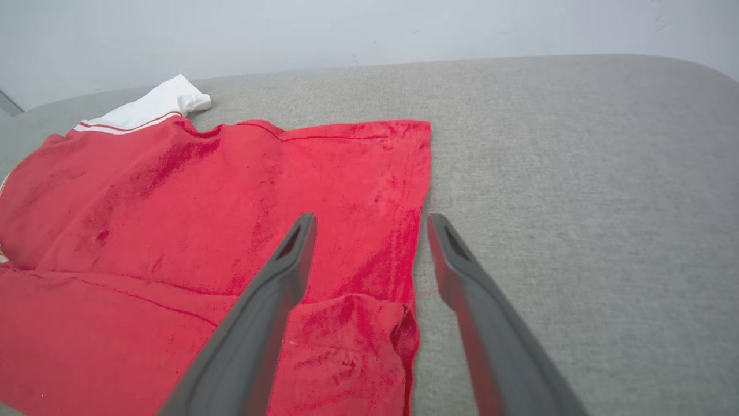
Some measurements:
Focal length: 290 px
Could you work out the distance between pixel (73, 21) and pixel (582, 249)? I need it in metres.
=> 0.894 metres
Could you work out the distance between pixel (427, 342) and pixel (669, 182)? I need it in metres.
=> 0.197 metres
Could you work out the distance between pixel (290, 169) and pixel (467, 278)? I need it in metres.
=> 0.181 metres
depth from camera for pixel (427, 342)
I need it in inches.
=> 5.6 inches
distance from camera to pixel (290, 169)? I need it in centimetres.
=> 22.7 centimetres
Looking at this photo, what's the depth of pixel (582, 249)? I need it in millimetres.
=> 160 millimetres
